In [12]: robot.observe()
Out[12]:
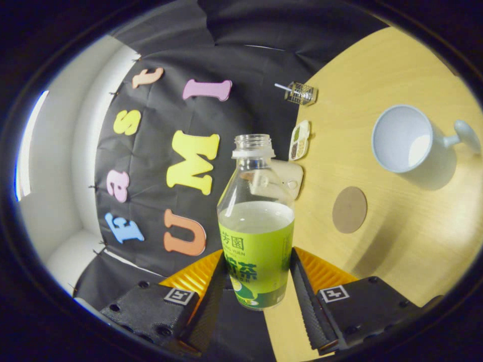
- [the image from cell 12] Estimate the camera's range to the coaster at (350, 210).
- around 26.0 cm
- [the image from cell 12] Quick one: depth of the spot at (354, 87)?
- around 27.6 cm
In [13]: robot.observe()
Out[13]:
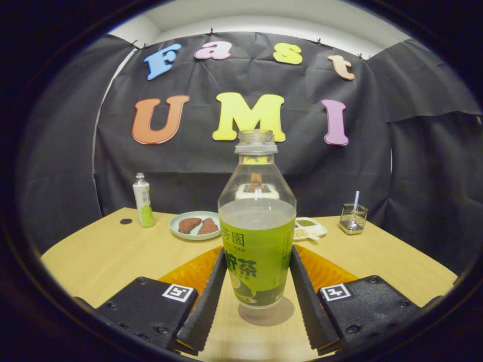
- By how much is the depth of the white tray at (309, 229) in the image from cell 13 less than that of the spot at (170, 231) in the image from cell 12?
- 41.6 cm
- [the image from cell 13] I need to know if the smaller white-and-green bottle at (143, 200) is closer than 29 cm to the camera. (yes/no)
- no
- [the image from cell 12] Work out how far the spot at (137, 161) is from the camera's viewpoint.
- around 86.3 cm
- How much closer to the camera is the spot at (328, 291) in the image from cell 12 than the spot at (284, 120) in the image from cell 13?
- 66.6 cm
